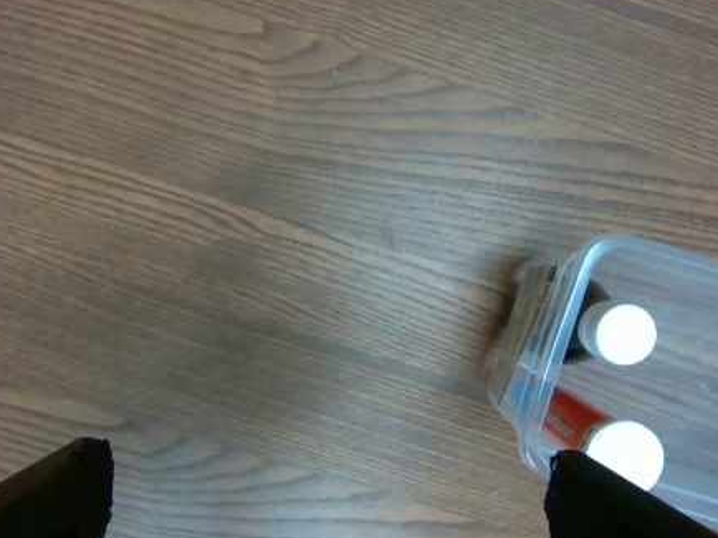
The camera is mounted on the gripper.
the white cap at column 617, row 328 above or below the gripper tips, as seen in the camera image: Above
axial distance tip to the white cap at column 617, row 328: 5.9 in
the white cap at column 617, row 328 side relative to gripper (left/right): Right
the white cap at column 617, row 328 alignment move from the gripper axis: 5.5 in to the right / 2.5 in down
